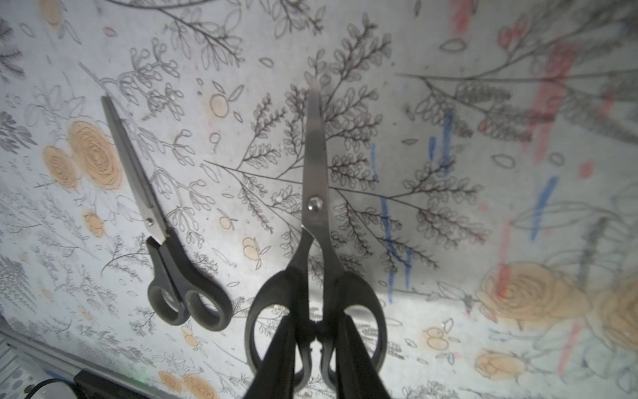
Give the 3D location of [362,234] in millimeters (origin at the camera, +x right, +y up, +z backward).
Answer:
(20, -14, -97)

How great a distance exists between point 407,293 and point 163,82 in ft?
0.464

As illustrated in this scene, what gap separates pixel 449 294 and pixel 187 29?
147mm

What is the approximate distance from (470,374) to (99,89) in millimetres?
226

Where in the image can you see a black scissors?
(315, 193)

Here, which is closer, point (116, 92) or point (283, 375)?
point (283, 375)

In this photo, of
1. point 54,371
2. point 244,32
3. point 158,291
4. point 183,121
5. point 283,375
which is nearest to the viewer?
point 283,375

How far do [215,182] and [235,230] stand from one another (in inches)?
1.02

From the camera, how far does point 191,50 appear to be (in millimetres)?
91

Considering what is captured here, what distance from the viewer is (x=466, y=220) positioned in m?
0.082

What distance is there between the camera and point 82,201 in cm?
15.4

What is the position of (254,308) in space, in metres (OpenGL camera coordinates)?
(-0.025, -0.042, -0.091)

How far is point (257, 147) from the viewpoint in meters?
0.098

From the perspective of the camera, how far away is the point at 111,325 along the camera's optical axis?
0.216 m

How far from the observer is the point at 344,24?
0.072m

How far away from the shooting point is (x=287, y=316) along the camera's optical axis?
8.5cm

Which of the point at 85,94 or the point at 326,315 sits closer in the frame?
the point at 326,315

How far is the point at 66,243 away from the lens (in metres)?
0.183
